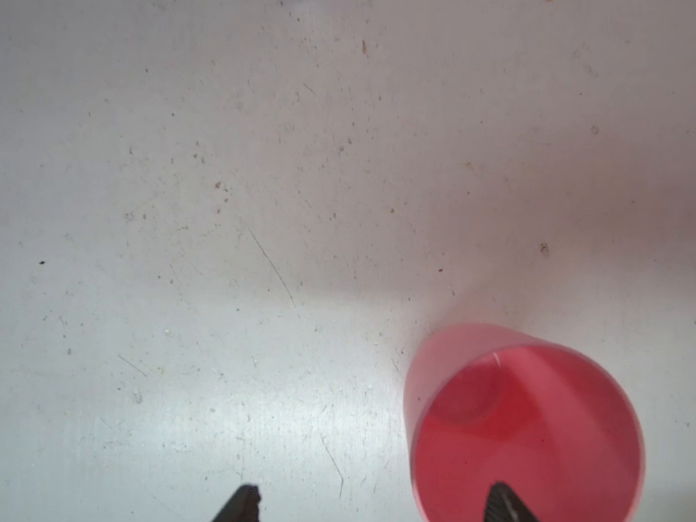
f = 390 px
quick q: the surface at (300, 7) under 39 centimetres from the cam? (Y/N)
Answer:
Y
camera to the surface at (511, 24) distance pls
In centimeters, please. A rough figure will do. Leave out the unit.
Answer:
23
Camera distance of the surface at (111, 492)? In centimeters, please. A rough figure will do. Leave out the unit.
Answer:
24
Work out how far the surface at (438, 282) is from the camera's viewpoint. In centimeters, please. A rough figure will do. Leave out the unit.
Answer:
23
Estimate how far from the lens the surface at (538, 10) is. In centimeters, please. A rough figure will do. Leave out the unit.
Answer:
23
